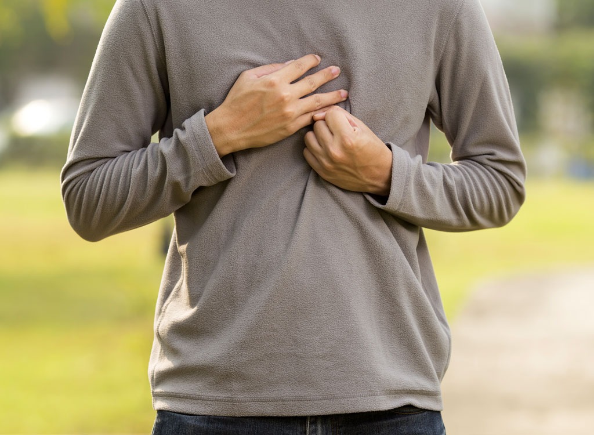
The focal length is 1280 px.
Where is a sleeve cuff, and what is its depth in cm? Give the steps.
Position in the image: (210, 152)
Edge pixels: (194, 115), (223, 180)
Size in pixels = sqrt((223 - 194)**2 + (180 - 115)**2) = 71 px
True size ~ 9.5 cm
Depth = focal length * true size / size in pixels = 1280 * 9.5 / 71 = 171.3 cm
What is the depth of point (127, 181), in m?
1.728
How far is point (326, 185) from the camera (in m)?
1.709
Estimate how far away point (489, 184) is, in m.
1.787
